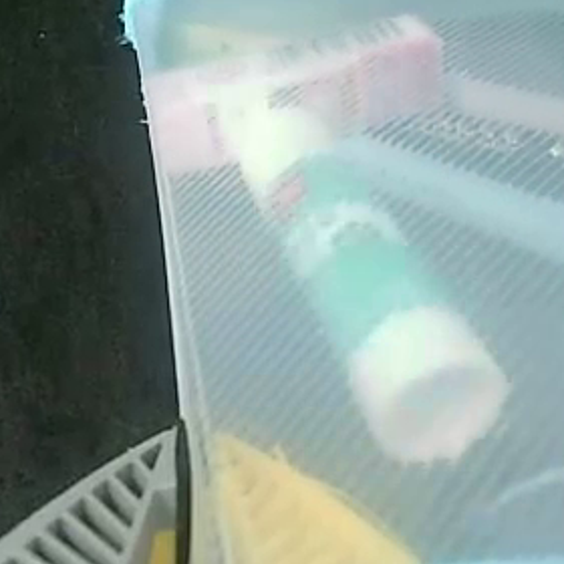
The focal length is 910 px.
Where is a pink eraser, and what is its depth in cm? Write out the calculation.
Position in the image: (369, 75)
Opposite edges: (149, 129), (441, 60)
Size in the image = √((441 - 149)² + (129 - 60)²) = 300 px
Actual size ≈ 7.2 cm
Distance = focal length × actual size / size in the image = 910 × 7.2 / 300 = 21.8 cm
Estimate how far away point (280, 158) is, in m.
0.211
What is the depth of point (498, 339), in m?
0.189
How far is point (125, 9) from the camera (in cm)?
22.7
